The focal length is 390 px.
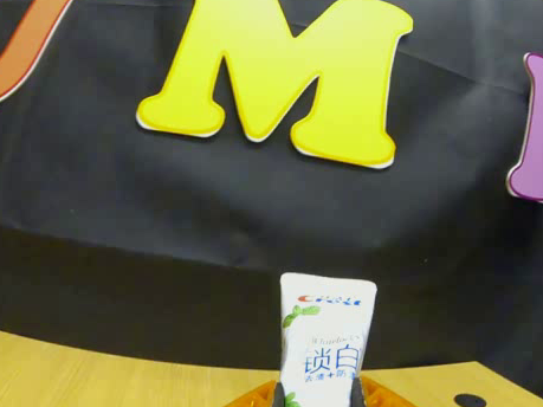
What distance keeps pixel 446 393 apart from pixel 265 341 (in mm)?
273

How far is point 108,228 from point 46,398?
9.20 inches

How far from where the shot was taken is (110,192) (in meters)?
0.424

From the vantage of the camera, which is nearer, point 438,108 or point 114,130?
point 114,130

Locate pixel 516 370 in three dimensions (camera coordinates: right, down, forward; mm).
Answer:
(432, 338, 511)

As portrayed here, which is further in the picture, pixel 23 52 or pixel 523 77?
pixel 523 77

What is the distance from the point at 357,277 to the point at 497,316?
0.273 meters

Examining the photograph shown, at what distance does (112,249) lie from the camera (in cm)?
42.4

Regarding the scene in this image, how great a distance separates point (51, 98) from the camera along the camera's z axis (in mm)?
403

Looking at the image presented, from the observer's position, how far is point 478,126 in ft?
1.640

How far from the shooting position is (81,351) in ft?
1.367

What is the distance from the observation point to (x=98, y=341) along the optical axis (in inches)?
16.80

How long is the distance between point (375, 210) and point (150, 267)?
0.299m

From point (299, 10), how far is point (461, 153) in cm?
33.3

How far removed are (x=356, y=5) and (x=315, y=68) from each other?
5.82 inches

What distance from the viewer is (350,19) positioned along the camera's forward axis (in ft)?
1.586

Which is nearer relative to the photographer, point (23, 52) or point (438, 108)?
point (23, 52)

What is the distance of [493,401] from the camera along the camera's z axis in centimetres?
39.6

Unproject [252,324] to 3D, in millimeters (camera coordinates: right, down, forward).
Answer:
(-28, 179, 473)

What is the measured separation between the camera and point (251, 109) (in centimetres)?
46.2

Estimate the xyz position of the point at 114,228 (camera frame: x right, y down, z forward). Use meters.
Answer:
(-0.188, 0.031, 0.424)
